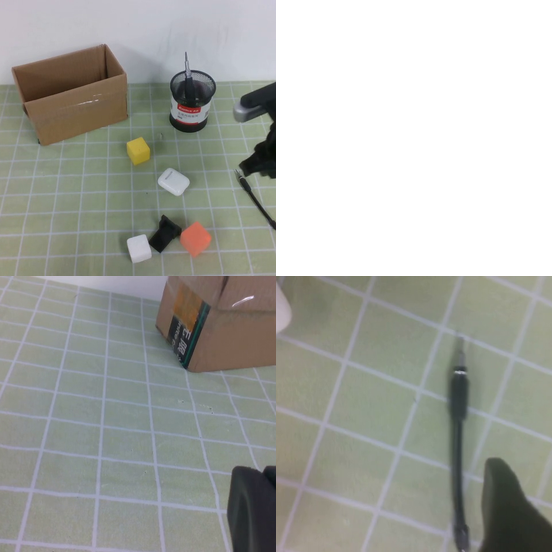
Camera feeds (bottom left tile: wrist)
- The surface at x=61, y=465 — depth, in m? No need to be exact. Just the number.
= 0.27
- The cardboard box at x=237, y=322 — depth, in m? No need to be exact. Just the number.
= 0.39
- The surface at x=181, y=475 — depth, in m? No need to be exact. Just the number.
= 0.29
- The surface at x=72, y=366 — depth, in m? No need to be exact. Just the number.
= 0.38
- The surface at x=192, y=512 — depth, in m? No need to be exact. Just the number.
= 0.27
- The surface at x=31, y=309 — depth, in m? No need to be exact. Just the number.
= 0.45
